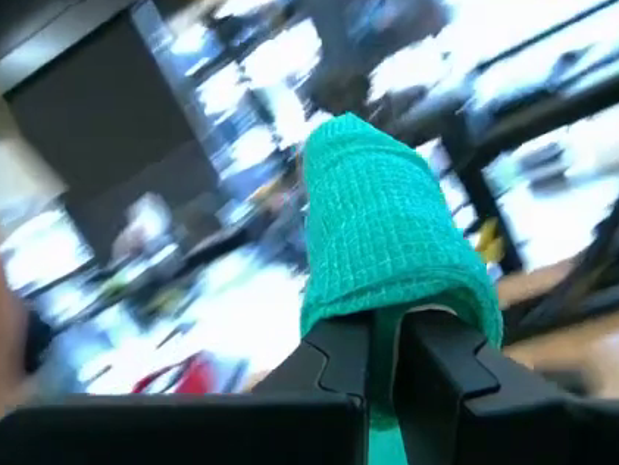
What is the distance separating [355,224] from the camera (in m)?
0.098

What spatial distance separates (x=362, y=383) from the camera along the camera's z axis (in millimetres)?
63

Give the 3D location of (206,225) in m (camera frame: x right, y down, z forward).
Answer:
(-0.494, -0.032, 2.316)

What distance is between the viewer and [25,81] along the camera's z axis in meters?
3.362

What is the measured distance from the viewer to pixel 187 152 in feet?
11.118

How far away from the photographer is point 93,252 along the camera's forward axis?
11.870 feet

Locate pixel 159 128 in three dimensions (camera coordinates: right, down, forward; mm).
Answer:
(-1051, -729, 3368)

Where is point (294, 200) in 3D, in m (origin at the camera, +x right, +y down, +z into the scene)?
(-0.064, -0.144, 2.170)

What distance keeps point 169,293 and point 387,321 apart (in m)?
2.614

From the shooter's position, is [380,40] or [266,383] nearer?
[266,383]

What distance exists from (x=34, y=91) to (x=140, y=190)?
99.1 cm

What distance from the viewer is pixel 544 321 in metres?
0.589

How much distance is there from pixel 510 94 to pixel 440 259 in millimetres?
934

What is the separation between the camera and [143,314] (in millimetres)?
2691

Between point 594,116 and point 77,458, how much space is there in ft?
3.223

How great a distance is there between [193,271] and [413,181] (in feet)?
7.976

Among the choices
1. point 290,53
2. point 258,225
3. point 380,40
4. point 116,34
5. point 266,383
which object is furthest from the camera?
point 116,34

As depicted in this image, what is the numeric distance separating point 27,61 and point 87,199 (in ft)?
3.341

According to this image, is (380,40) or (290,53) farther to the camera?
(290,53)

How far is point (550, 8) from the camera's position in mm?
1165

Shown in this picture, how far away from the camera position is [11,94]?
3393mm

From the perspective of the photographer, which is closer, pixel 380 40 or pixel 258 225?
pixel 380 40

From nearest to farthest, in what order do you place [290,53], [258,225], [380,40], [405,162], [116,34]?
[405,162]
[380,40]
[258,225]
[290,53]
[116,34]
